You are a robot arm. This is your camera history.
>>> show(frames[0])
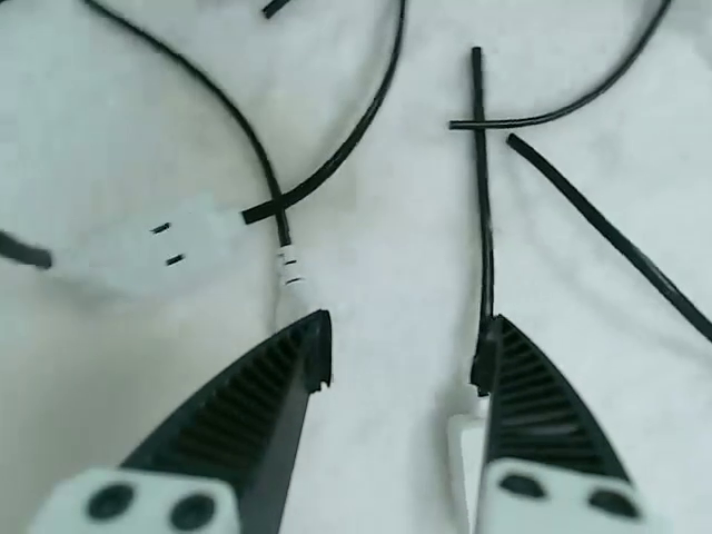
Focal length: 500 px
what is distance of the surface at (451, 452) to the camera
18.7 centimeters
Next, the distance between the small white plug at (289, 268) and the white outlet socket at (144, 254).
5.5 centimeters
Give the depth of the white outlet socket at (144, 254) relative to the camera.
19.0 centimeters
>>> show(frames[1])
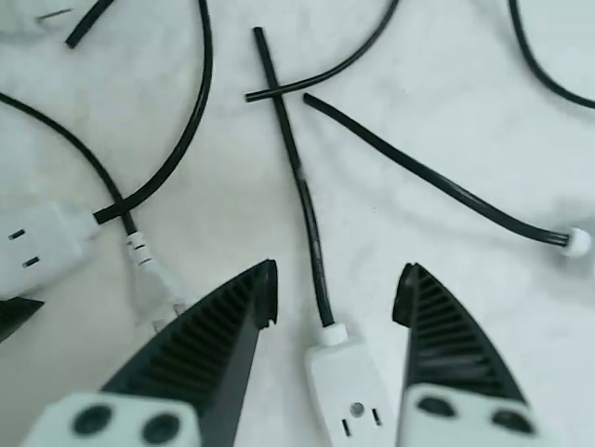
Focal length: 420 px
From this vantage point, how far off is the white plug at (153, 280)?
18.0 centimeters
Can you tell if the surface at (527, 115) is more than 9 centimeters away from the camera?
yes
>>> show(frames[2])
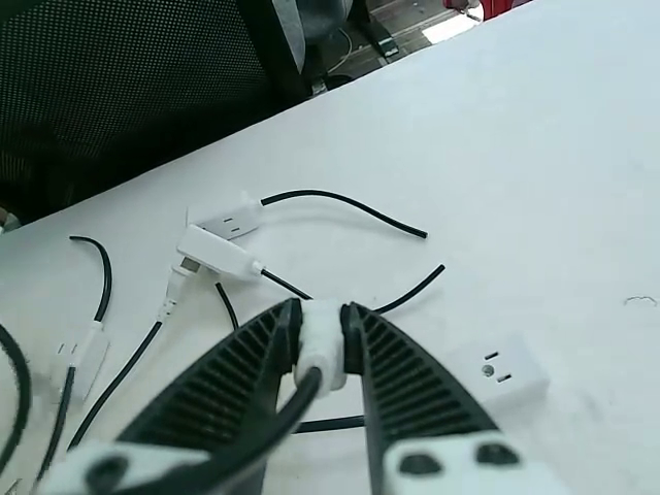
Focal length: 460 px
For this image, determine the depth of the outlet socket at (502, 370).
22.8 centimeters
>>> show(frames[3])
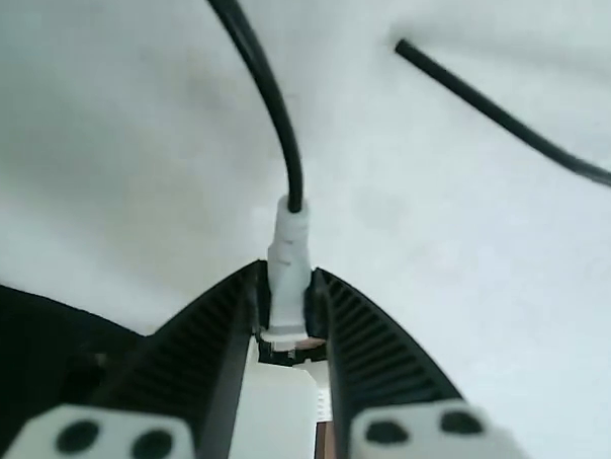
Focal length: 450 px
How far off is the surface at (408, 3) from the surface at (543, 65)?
3.4 centimeters
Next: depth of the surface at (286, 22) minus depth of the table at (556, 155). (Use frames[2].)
26.6 centimeters
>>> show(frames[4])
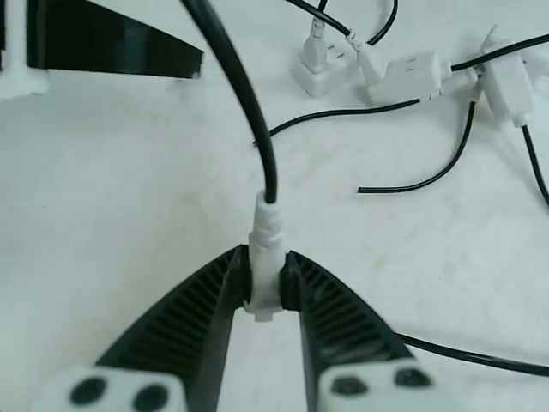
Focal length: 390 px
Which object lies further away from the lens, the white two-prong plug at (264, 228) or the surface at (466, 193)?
the surface at (466, 193)
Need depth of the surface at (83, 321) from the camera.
23.0 centimeters
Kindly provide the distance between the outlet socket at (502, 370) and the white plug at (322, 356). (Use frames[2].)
14.2 centimeters
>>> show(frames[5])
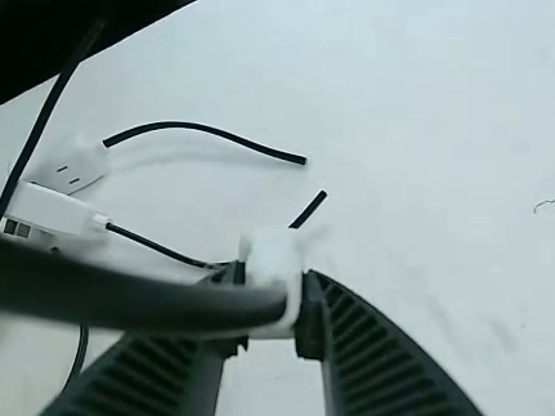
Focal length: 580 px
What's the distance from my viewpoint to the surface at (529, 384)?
21.4 centimeters
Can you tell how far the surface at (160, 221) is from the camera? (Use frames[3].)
16.2 centimeters
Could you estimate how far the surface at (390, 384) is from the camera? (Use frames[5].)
9.4 centimeters
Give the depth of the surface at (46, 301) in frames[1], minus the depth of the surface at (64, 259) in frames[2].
-21.6 centimeters
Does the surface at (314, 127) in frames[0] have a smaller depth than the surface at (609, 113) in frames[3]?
no
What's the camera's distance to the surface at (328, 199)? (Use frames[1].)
18.2 centimeters
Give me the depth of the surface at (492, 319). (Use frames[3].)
19.6 centimeters
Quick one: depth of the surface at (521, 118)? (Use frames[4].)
25.7 centimeters
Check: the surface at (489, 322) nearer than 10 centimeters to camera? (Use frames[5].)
no
